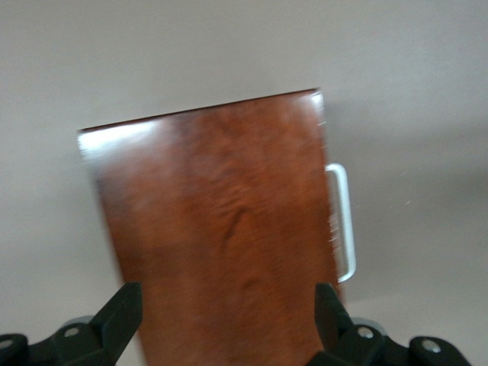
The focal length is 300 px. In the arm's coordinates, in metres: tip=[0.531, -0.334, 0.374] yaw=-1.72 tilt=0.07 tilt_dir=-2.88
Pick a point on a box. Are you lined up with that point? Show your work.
Box: at (220, 228)
Where the gripper would land: (232, 218)
Offset right in the image ≈ -0.014 m
Offset up in the image ≈ -0.011 m
Image right, in the arm's axes = (cos(yaw), sin(yaw)) = (cos(-1.72), sin(-1.72)) = (-0.149, -0.989)
Image up, in the arm's axes = (-sin(yaw), cos(yaw)) = (0.989, -0.149)
Move = offset right × image right + offset up × image up = -0.014 × (-0.149, -0.989) + (-0.011) × (0.989, -0.149) = (-0.009, 0.015) m
Goal = tip + move = (0.531, -0.334) + (-0.009, 0.015) = (0.522, -0.319) m
Distance to move = √((-0.009)² + 0.015²) = 0.017 m
Lined up (within 0.02 m)? 0.017 < 0.02, so yes
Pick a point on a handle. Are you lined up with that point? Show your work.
Handle: at (344, 222)
Where the gripper would land: (232, 218)
Offset right in the image ≈ 0.206 m
Offset up in the image ≈ -0.071 m
Image right, in the arm's axes = (cos(yaw), sin(yaw)) = (cos(-1.72), sin(-1.72)) = (-0.149, -0.989)
Image up, in the arm's axes = (-sin(yaw), cos(yaw)) = (0.989, -0.149)
Move = offset right × image right + offset up × image up = 0.206 × (-0.149, -0.989) + (-0.071) × (0.989, -0.149) = (-0.101, -0.193) m
Goal = tip + move = (0.531, -0.334) + (-0.101, -0.193) = (0.430, -0.527) m
Distance to move = √((-0.101)² + (-0.193)²) = 0.218 m
Lined up (within 0.02 m)? 0.218 ≥ 0.02, so no
